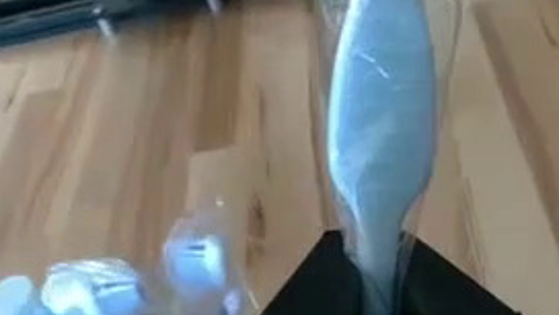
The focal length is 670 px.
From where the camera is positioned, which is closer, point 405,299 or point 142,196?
point 405,299

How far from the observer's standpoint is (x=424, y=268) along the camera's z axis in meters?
0.088

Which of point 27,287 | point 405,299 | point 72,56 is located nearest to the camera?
point 405,299

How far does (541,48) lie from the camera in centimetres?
47.7

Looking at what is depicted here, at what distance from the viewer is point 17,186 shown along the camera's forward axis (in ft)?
1.692

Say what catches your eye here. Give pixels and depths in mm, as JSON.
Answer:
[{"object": "wrapped brush", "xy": [379, 122], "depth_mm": 92}]

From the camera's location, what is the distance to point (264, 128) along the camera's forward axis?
19.33 inches

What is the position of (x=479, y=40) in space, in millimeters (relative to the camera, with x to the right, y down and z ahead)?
(153, -89, 502)

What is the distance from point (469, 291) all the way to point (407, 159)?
20mm

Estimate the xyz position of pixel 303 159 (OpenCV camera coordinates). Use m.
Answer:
(0.017, 0.001, 0.457)

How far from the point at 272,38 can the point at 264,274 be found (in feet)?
0.808

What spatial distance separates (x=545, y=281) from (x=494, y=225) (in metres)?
0.045

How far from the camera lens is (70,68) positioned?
0.619 meters

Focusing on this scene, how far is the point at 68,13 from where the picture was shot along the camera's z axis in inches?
25.97

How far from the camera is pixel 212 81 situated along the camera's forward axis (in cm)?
54.8

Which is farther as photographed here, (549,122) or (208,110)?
(208,110)

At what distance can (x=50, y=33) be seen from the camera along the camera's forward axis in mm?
667
